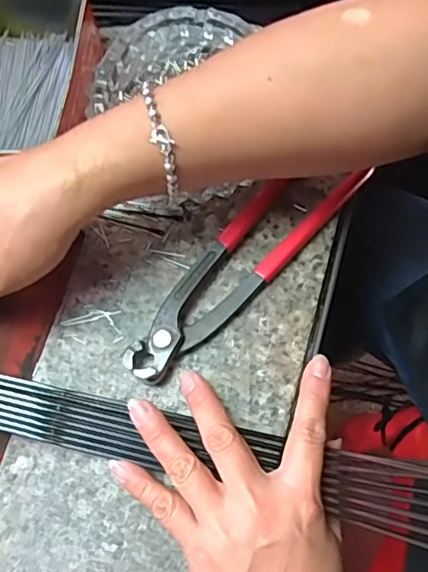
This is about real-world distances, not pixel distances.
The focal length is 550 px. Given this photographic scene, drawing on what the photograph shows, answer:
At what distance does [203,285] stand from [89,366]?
8.6 cm

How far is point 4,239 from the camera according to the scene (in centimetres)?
27.1

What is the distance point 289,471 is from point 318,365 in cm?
6.1

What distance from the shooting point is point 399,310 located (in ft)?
1.64

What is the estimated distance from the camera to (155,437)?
11.41 inches

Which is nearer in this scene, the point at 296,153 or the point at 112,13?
the point at 296,153

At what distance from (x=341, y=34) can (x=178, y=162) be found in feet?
0.29

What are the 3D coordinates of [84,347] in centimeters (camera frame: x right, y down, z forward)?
(-7.9, 3.8, 33.8)

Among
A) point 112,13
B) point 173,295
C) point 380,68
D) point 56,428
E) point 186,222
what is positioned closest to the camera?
point 380,68

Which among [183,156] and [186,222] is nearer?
[183,156]

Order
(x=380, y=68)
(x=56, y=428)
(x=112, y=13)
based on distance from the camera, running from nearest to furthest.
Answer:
(x=380, y=68) < (x=56, y=428) < (x=112, y=13)

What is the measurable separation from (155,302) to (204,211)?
2.68 inches

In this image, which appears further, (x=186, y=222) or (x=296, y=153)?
(x=186, y=222)

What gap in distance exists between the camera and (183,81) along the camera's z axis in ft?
0.90

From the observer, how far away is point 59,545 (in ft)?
0.97

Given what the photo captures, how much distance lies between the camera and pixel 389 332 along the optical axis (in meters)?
0.51

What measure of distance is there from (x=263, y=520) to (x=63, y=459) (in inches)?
4.94

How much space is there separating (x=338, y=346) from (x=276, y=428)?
0.31 m

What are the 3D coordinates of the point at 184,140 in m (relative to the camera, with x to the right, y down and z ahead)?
(-0.013, -0.065, 0.271)

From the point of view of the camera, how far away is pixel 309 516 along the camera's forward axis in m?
0.26

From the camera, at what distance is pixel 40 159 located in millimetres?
277

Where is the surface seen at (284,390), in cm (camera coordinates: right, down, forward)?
(4.2, 6.2, 32.1)

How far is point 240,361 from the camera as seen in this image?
329 millimetres
